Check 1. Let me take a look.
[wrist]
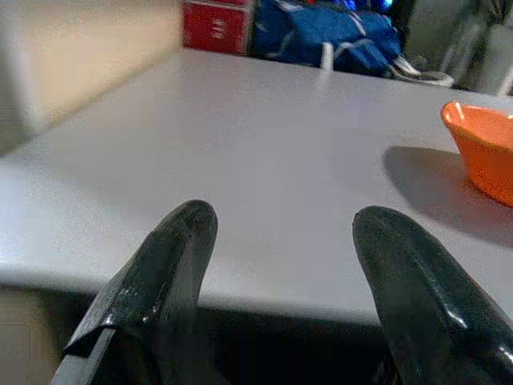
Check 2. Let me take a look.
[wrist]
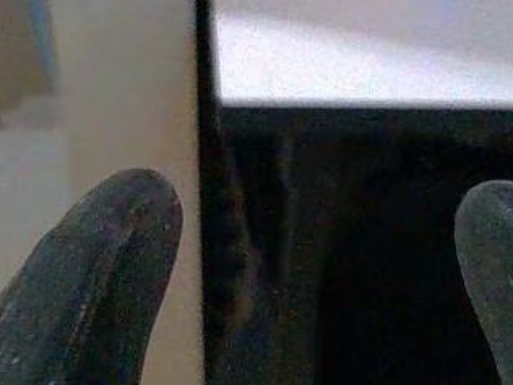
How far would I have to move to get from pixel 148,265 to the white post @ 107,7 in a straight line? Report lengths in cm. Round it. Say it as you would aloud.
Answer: thirty-four centimetres
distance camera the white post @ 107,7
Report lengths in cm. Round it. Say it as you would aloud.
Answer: thirty-nine centimetres
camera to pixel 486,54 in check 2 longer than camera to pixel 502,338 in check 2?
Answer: yes
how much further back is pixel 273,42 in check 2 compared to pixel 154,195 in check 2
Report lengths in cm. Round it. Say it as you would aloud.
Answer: twenty-five centimetres
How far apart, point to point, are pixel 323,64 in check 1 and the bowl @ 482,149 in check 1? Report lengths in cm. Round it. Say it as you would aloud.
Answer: fifty-five centimetres
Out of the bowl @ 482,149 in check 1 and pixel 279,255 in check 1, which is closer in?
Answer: pixel 279,255 in check 1
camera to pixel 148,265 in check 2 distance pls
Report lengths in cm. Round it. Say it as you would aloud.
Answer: nine centimetres
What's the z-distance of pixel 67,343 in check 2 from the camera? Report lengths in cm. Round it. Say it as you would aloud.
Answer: six centimetres
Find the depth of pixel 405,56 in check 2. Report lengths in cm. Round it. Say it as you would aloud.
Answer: thirty-four centimetres
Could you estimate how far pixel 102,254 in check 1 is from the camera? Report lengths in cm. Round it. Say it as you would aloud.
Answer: twenty centimetres
